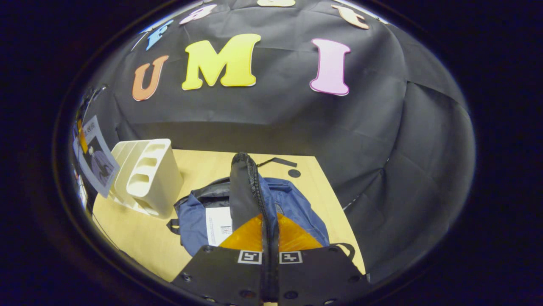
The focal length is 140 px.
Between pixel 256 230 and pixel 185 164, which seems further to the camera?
pixel 185 164

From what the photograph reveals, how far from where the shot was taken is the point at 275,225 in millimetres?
119

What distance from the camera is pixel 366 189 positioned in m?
0.70

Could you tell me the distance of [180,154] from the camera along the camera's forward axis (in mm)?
668

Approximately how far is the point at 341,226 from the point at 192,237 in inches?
17.57

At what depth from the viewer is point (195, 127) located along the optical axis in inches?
23.36

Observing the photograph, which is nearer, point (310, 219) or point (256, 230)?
point (256, 230)

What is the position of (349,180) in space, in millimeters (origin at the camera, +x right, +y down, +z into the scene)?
(462, 95, 708)

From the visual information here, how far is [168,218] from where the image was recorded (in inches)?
13.65

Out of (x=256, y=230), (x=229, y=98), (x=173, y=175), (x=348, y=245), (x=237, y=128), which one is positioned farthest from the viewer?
(x=237, y=128)

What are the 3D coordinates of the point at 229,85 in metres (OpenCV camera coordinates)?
(-0.165, -0.380, 0.474)

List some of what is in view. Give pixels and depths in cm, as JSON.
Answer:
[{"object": "schoolbag", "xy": [292, 208], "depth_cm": 38.3}]

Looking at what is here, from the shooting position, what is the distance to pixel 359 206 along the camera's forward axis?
72.9 centimetres

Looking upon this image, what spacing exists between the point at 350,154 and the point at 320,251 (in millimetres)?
679

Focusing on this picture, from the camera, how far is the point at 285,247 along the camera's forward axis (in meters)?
0.08

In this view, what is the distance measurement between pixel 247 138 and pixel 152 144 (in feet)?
1.38

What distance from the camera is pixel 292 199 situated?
0.41 m

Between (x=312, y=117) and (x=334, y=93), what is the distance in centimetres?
15.4
